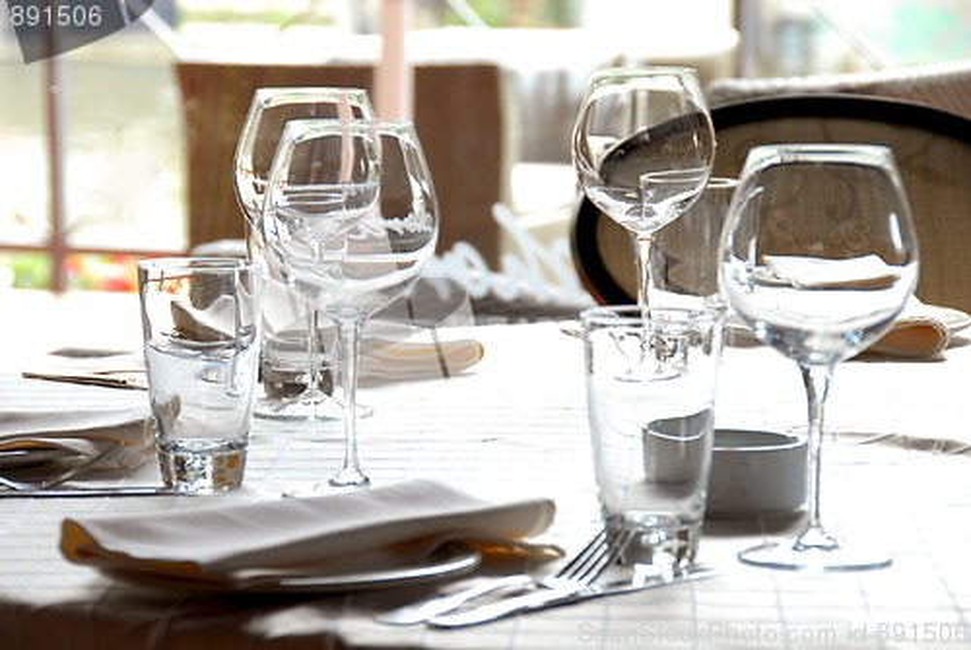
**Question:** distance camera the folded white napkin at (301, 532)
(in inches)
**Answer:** It's about 46.6 in away.

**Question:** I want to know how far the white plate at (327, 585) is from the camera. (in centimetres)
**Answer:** Approximately 114.4 cm.

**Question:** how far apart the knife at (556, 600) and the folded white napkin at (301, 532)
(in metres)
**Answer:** Around 0.123 m, point to point.

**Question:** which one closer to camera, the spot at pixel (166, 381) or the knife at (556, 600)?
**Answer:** That would be the knife at (556, 600).

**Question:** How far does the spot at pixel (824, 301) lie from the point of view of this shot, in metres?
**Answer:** 1.204 m.

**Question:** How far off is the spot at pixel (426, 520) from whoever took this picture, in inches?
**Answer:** 47.0 in from the camera.

